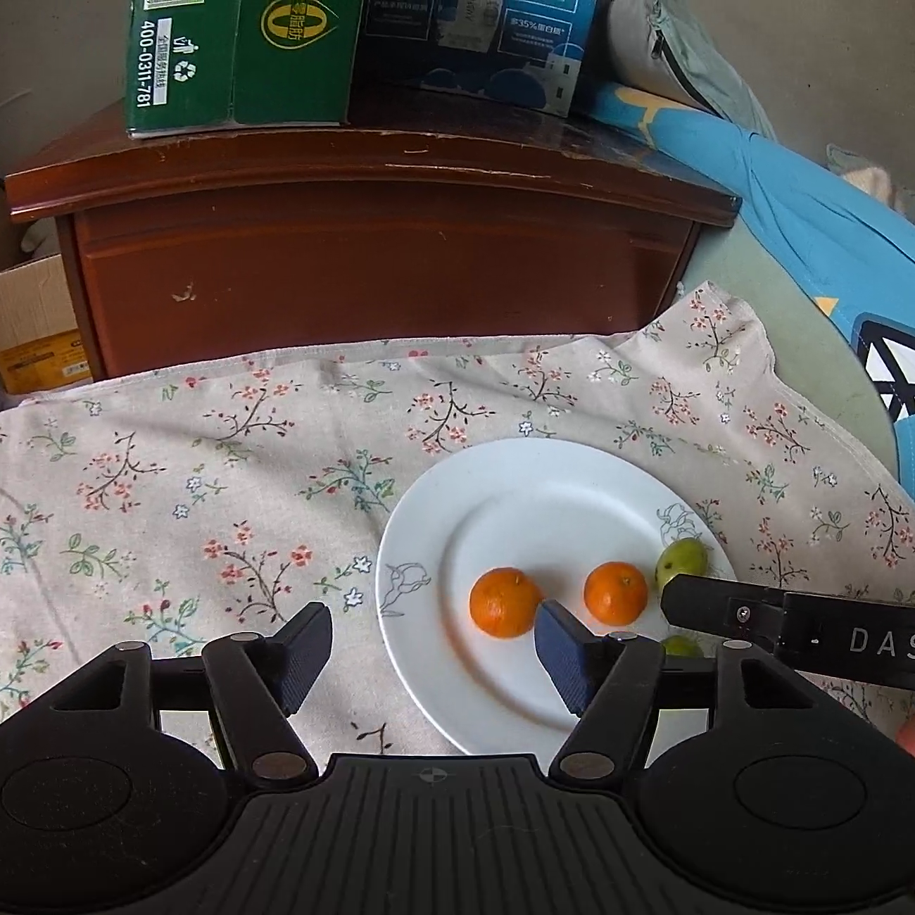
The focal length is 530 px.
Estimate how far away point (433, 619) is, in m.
0.230
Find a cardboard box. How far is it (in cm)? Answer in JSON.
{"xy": [208, 65], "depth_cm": 17.0}
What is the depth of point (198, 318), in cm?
28.5
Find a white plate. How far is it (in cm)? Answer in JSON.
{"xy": [552, 509], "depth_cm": 29.1}
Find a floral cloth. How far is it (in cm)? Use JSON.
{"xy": [177, 509], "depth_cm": 25.6}
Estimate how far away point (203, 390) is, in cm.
30.7
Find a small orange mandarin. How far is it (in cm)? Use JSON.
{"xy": [505, 598], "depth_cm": 22.1}
